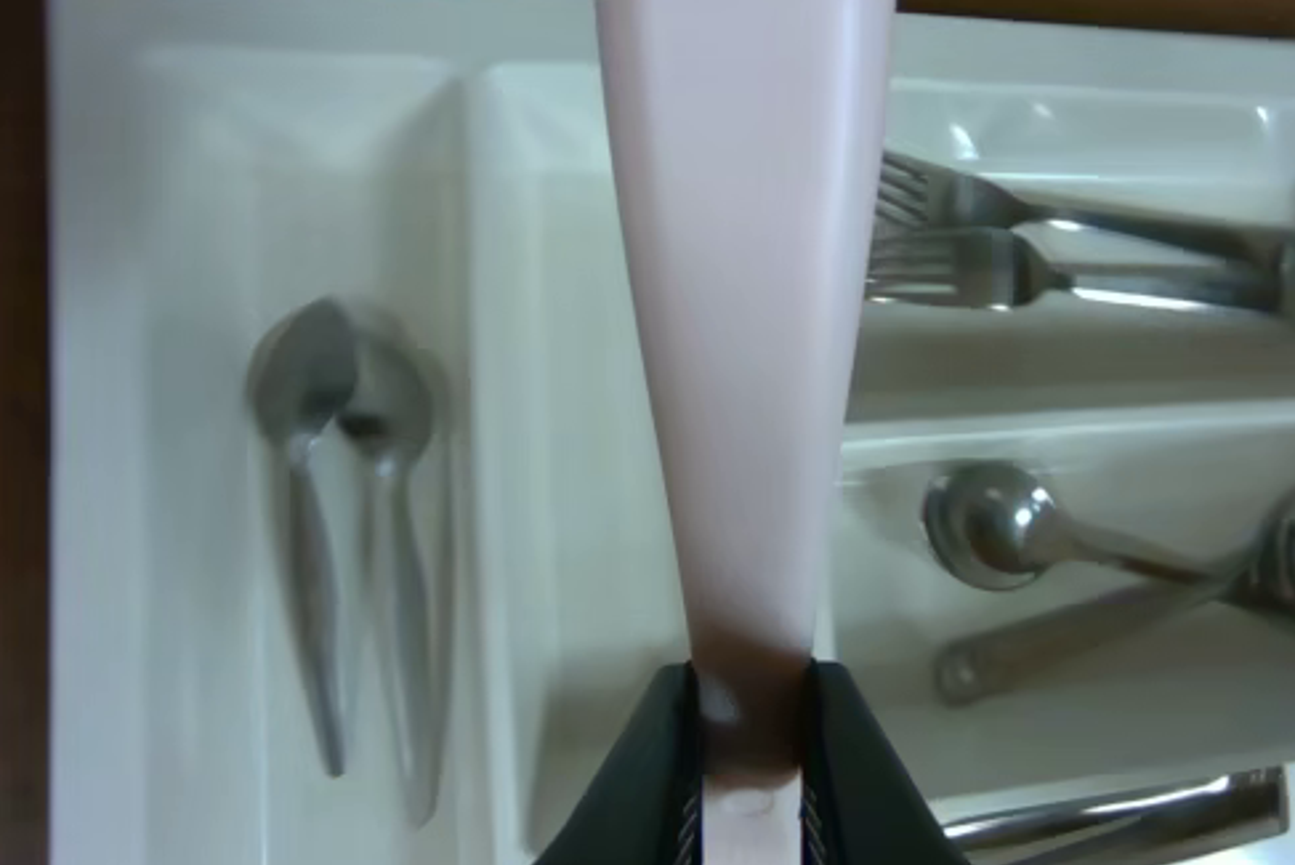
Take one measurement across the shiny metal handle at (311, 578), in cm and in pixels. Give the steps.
Physical span ≈ 8.7 cm
Opposite edges: (303, 453), (325, 767)
Span in the image = √((325 - 303)² + (767 - 453)²) = 315 px
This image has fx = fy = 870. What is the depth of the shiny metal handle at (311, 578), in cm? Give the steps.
Depth = focal length × physical span / span in the image = 870 × 8.7 / 315 = 24.0 cm
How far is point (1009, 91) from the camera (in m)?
0.253
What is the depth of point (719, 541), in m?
0.087
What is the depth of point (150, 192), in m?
0.204
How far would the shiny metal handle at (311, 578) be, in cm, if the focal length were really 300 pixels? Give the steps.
Depth = focal length × physical span / span in the image = 300 × 8.7 / 315 = 8.3 cm
